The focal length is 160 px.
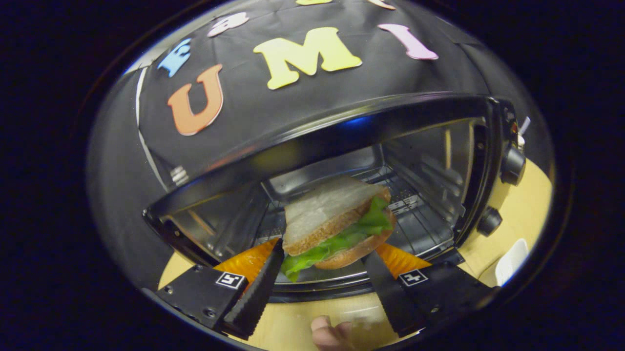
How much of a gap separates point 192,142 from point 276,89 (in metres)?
0.437

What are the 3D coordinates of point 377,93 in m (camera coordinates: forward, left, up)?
(0.430, -0.215, 0.331)

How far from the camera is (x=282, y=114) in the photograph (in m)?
0.484

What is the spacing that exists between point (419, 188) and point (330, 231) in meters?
0.145

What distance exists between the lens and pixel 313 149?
0.235 feet

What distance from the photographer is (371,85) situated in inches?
16.49

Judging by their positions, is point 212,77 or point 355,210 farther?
point 212,77

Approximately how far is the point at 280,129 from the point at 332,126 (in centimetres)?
49.0

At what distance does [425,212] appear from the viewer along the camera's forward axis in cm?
15.3

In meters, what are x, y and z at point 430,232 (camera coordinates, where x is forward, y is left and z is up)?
(0.127, -0.127, -0.066)

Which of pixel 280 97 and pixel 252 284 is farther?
pixel 280 97

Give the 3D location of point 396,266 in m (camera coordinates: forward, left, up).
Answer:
(0.080, -0.056, -0.067)

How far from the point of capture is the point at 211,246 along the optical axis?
0.131 m

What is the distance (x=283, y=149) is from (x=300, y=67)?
532mm

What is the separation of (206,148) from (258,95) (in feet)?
1.061

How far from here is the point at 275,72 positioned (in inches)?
16.24

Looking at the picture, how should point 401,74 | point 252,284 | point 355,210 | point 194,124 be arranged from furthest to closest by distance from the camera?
1. point 194,124
2. point 401,74
3. point 355,210
4. point 252,284

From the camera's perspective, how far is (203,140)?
1.687 ft

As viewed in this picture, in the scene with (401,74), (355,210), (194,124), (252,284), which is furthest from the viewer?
(194,124)

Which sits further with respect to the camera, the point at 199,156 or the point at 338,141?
the point at 199,156

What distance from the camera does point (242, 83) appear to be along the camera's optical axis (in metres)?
0.422

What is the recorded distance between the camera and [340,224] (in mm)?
110

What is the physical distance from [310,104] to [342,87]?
125 millimetres
